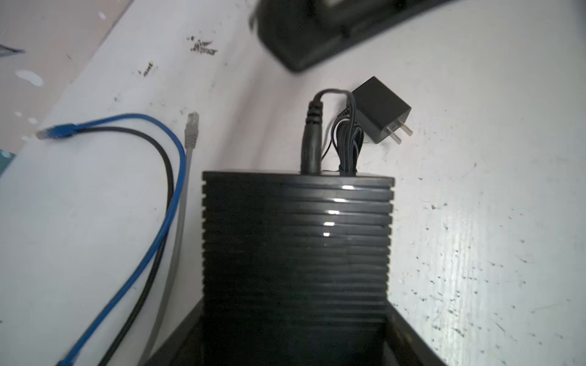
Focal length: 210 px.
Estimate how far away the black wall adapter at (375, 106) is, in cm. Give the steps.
Actual size ≈ 5.3 cm
Opposite edges: (358, 87), (396, 129)
Size in pixels = √((396 - 358)² + (129 - 87)²) = 57 px
Distance from the camera = focal length × actual size / size in pixels = 210 × 5.3 / 57 = 19.5 cm
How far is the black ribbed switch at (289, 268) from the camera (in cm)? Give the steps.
Actual size ≈ 6.4 cm
Opposite edges: (203, 268), (388, 269)
Size in pixels = √((388 - 203)² + (269 - 268)²) = 185 px
Distance from the camera = focal length × actual size / size in pixels = 210 × 6.4 / 185 = 7.3 cm
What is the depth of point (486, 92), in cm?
20.3
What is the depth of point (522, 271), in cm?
15.1
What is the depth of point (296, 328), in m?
0.072
